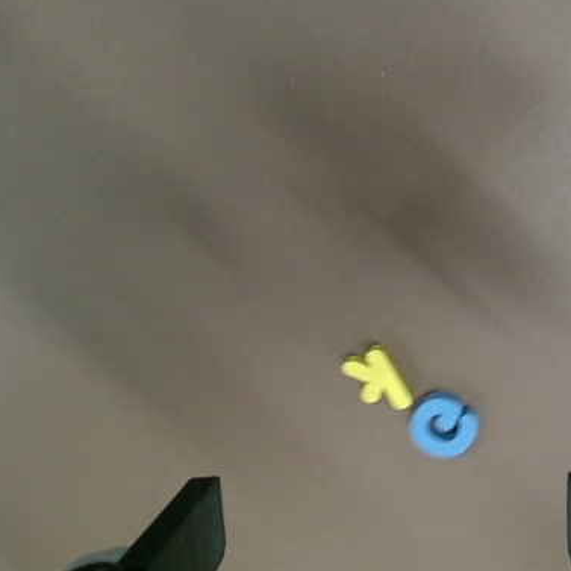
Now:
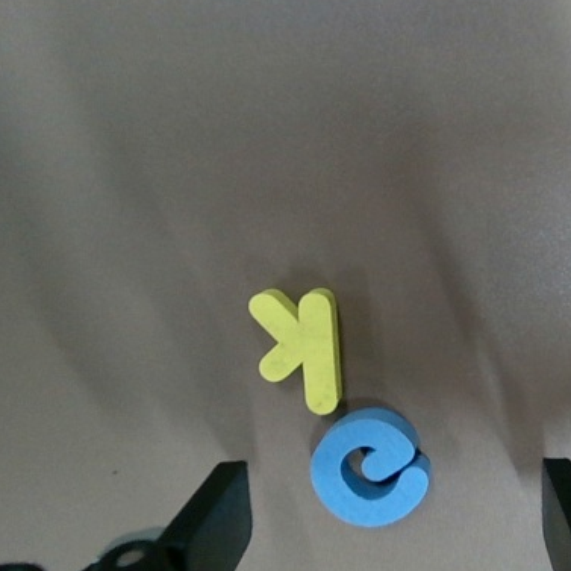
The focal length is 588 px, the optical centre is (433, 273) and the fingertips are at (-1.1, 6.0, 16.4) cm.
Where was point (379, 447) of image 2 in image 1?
[444, 412]
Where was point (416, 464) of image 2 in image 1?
[467, 416]
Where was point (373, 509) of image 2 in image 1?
[450, 446]
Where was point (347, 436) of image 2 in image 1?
[422, 413]
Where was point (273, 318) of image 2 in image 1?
[358, 370]
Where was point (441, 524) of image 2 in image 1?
[495, 442]
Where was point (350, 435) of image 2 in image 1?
[423, 412]
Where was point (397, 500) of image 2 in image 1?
[463, 438]
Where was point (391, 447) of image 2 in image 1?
[447, 410]
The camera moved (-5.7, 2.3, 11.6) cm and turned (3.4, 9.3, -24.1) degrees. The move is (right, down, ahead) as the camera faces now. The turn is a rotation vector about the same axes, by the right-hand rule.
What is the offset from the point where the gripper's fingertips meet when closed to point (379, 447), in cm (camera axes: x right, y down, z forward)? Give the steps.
Match in image 1: (444, 412)
Lens distortion: small
With the camera's turn undone = (444, 412) rotated by (-3.4, -9.3, 24.1) degrees = (283, 423)
Disparity in x = 283 - 379 = -96 px
Pixels from centre = 283 - 433 = -150 px
Depth = (focal length * move right - pixels from centre * move ahead) / disparity = (588 * (-5.7) - (-150) * 11.6) / (-96) = (-3351.6 - (-1740)) / (-96) = -1611.6 / (-96) = 16.8 cm
Right of the camera = (x - centre x) * depth / focal length = (379 - 433) * 16.8 / 588 = -1.5 cm
Down from the camera = (y - centre y) * depth / focal length = (447 - 273) * 16.8 / 588 = 5.0 cm
From the fingertips = (right, down, depth) - fingertips = (-1.5, 5.0, 16.8) - (-1.1, 6.0, 16.4) = (-0.4, -1.0, 0.4) cm
Would closing now pinch that exact spot? maybe
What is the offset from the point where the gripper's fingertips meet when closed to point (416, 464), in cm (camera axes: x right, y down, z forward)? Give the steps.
Match in image 1: (467, 416)
Lens distortion: small
With the camera's turn undone = (467, 416) rotated by (-3.4, -9.3, 24.1) degrees = (303, 436)
Disparity in x = 303 - 416 = -113 px
Pixels from centre = 303 - 433 = -130 px
Depth = (focal length * move right - pixels from centre * move ahead) / disparity = (588 * (-5.7) - (-130) * 11.6) / (-113) = (-3351.6 - (-1508)) / (-113) = -1843.6 / (-113) = 16.3 cm
Right of the camera = (x - centre x) * depth / focal length = (416 - 433) * 16.3 / 588 = -0.5 cm
Down from the camera = (y - centre y) * depth / focal length = (464 - 273) * 16.3 / 588 = 5.3 cm
From the fingertips = (right, down, depth) - fingertips = (-0.5, 5.3, 16.3) - (-1.1, 6.0, 16.4) = (0.6, -0.7, -0.1) cm
Would closing now pinch that exact spot? yes
